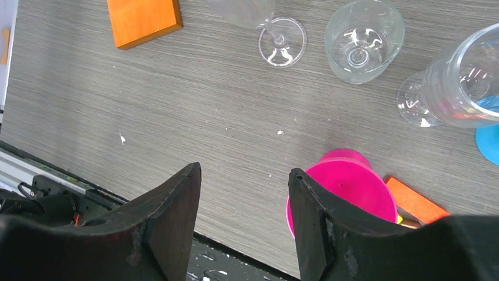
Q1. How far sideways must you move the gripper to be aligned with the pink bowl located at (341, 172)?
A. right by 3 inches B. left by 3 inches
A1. A

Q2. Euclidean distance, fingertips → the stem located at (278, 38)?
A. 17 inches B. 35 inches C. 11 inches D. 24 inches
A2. C

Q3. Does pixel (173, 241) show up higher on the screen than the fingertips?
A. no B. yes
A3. A

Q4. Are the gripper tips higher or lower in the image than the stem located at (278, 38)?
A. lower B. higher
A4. A

